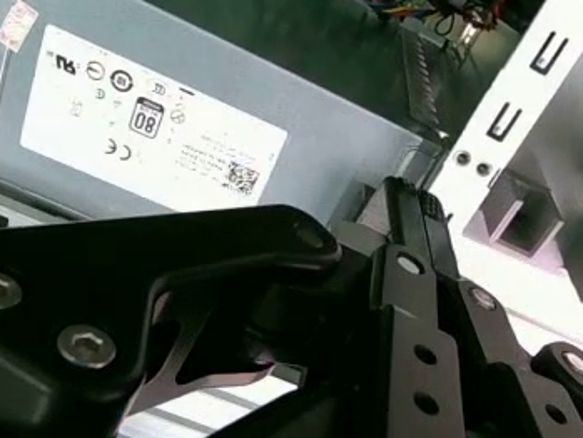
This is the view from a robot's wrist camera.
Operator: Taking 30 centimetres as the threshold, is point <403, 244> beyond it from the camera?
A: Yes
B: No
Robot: B
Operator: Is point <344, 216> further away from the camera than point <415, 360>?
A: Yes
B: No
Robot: A
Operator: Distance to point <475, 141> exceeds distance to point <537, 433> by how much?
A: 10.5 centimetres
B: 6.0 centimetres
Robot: A
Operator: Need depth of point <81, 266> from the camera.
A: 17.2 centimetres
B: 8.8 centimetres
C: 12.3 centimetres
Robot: B
